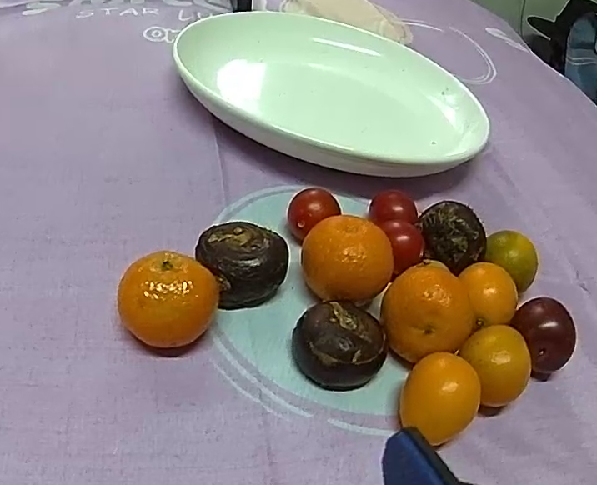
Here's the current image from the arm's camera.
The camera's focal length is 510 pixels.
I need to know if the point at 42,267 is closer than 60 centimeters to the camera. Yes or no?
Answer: Yes
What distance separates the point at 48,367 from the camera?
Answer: The depth is 19.0 centimeters.
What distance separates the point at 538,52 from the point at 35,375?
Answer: It's about 158.5 centimeters.
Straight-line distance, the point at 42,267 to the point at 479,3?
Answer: ~143.7 centimeters
